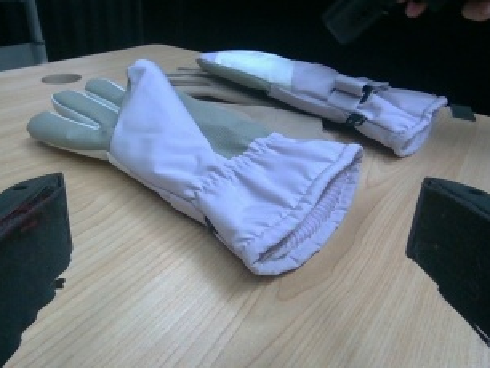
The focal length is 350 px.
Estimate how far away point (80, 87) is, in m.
0.422
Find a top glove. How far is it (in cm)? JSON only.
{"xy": [389, 112], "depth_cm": 28.9}
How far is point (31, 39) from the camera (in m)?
1.268
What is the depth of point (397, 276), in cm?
17.7
